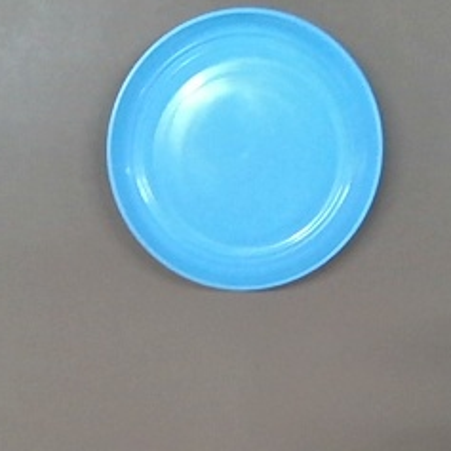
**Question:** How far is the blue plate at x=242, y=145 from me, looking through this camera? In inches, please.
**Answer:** About 21.4 in.

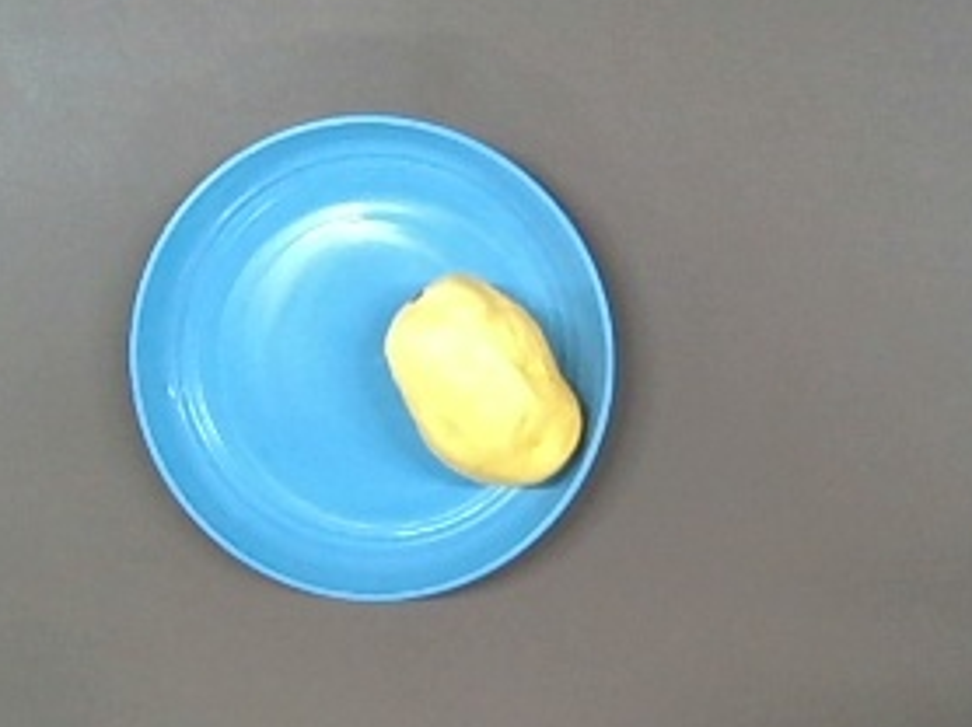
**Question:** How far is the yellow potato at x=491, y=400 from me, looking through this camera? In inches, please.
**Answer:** About 20.6 in.

